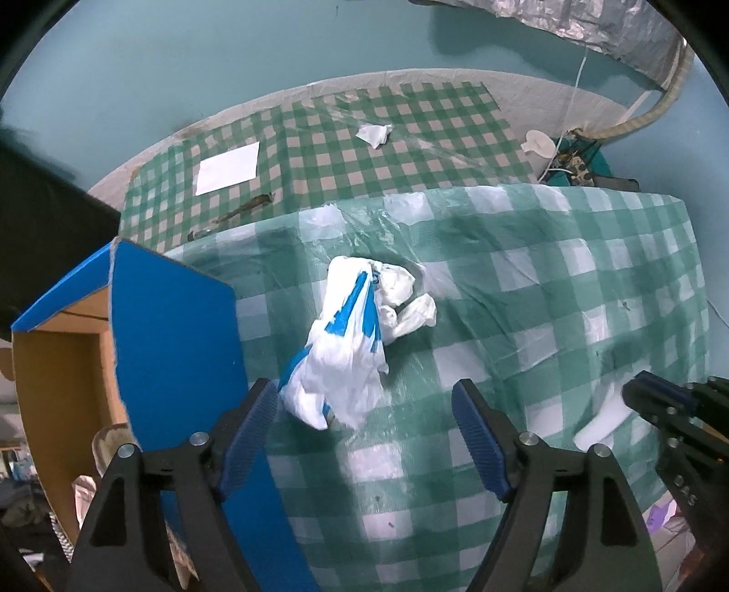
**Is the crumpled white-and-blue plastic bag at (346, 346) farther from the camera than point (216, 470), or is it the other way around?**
The crumpled white-and-blue plastic bag at (346, 346)

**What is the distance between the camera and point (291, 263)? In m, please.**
0.192 m

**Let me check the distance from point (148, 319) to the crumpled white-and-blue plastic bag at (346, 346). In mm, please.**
95 mm

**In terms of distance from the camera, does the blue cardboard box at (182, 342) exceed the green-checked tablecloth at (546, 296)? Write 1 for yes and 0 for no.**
0

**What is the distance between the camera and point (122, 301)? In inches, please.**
3.2 in

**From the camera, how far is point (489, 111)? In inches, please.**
21.8 in

